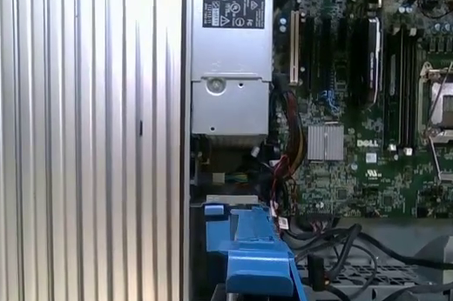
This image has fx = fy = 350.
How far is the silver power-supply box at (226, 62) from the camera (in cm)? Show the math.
True size ≈ 6.4 cm
Opposite edges: (192, 62), (271, 62)
Size in pixels = 271 − 192 = 79 px
Distance = focal length × true size / size in pixels = 350 × 6.4 / 79 = 28.4 cm
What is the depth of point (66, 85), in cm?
43.8
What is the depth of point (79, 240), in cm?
44.8
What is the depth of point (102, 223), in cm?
44.6
